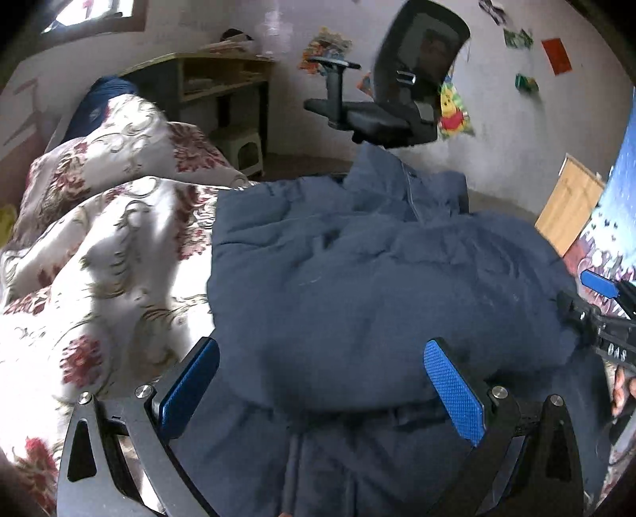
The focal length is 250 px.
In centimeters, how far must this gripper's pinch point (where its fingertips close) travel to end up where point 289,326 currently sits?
3.1

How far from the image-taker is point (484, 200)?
1.534 m

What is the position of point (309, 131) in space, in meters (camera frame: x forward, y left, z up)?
(1.481, 0.059, 0.935)

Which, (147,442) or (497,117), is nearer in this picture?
(147,442)

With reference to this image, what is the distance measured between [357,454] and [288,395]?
6.3cm

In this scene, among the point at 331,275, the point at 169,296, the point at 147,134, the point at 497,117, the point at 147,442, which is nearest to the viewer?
the point at 147,442

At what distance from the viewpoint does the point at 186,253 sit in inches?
10.50

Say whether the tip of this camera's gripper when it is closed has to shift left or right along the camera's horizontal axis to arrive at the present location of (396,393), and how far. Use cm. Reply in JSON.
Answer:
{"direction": "right", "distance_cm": 4.6}

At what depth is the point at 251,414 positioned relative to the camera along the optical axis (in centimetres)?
13.9

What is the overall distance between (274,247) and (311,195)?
0.125 meters

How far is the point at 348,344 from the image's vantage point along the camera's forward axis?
144 mm

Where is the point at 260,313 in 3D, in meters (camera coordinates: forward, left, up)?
(0.158, 0.039, -0.031)

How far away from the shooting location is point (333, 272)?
179 millimetres

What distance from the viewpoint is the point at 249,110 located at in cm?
136.1

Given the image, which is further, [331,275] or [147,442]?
[331,275]

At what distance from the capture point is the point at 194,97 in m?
0.514

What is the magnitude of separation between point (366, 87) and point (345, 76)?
155 millimetres

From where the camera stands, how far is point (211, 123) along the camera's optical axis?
1.282 meters

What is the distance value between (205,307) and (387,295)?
0.174m

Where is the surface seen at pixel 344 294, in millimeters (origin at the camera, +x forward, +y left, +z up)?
(166, -18, -19)

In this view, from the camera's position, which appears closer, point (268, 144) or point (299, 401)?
point (299, 401)

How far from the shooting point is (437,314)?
0.144 m

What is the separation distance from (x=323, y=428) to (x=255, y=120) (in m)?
1.751

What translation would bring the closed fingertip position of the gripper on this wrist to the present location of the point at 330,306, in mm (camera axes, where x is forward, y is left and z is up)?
(31, -8, 9)

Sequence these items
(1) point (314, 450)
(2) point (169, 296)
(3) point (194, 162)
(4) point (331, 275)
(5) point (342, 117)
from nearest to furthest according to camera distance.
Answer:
(1) point (314, 450)
(4) point (331, 275)
(2) point (169, 296)
(3) point (194, 162)
(5) point (342, 117)

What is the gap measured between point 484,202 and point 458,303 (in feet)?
6.132

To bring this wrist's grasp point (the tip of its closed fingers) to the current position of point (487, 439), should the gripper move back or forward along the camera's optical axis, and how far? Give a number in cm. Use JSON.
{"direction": "back", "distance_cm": 8.9}
